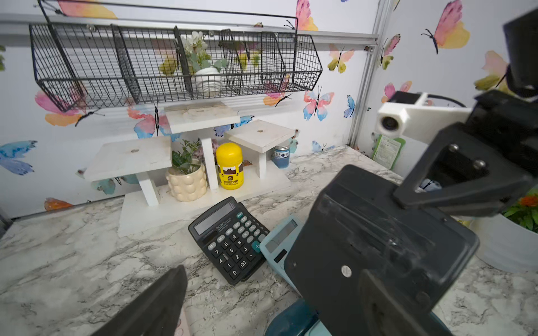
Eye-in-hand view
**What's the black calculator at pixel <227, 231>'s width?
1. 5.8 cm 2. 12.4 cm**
2

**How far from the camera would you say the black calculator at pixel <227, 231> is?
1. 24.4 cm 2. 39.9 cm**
2

